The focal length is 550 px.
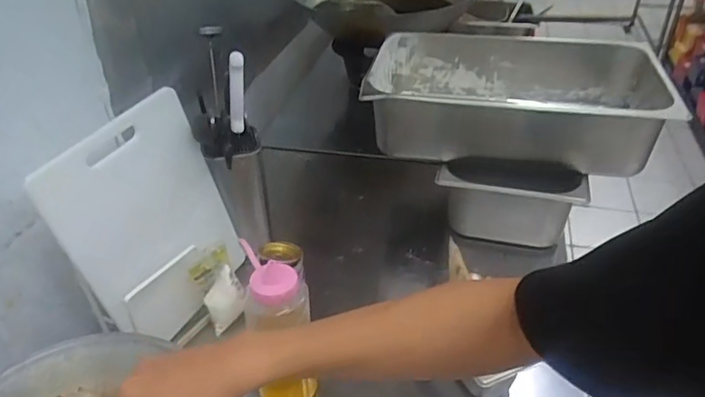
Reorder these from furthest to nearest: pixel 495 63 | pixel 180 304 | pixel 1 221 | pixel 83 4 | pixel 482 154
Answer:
pixel 495 63, pixel 482 154, pixel 180 304, pixel 83 4, pixel 1 221

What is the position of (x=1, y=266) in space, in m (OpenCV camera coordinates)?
(-0.444, 0.085, 0.690)

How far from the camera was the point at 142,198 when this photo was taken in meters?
0.789

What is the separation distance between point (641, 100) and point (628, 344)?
2.629ft

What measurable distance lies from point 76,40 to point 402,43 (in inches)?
25.68

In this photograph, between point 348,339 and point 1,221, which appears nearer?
point 348,339

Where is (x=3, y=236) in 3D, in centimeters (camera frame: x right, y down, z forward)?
(-44.1, 4.8, 69.0)

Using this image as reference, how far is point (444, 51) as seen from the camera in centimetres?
115.3

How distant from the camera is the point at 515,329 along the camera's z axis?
17.55 inches

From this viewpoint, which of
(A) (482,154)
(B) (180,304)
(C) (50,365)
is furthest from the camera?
(A) (482,154)

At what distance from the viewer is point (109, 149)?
728 millimetres

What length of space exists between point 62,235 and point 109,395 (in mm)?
217

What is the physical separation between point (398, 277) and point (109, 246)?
496 millimetres

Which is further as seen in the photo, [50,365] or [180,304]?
[180,304]

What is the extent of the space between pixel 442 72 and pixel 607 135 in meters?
0.402

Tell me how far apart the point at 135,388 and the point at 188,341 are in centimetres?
46.0

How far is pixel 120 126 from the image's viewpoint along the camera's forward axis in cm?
73.6

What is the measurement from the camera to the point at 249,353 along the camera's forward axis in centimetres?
44.4

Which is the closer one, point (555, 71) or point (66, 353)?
point (66, 353)

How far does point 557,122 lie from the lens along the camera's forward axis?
0.902 m

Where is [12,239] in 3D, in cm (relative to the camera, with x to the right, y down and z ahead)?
(-44.1, 5.3, 70.8)

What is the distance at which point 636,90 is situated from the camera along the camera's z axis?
3.391 feet

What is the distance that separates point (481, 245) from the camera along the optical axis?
1.039m
